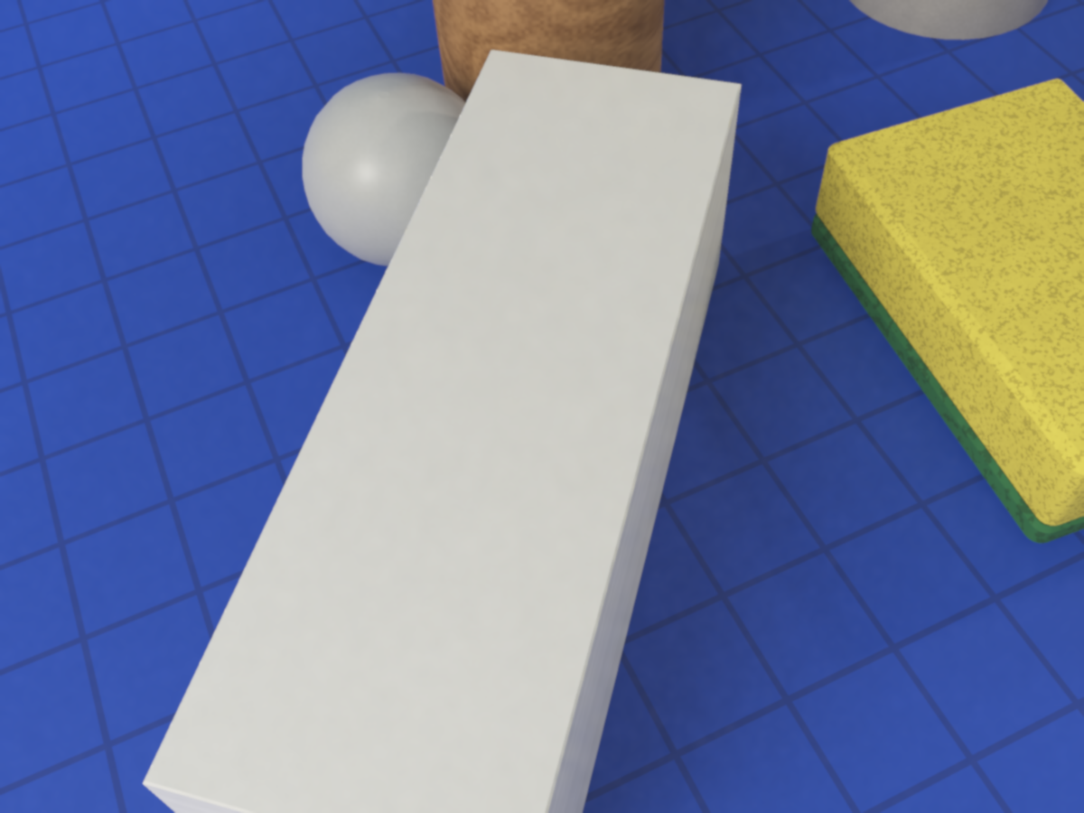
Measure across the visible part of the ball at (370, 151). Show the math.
True span ≈ 3.9 cm
Edges: (330, 236), (408, 74)
Span in the image = √((408 − 330)² + (236 − 74)²) = 180 px
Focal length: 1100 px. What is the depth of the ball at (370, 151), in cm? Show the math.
Distance = focal length × true span / span in the image = 1100 × 3.9 / 180 = 23.8 cm
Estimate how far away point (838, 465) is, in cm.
22.4
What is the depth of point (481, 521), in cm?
16.0
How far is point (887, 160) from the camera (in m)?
0.235
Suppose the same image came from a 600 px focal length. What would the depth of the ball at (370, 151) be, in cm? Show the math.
Distance = focal length × true span / span in the image = 600 × 3.9 / 180 = 13.0 cm
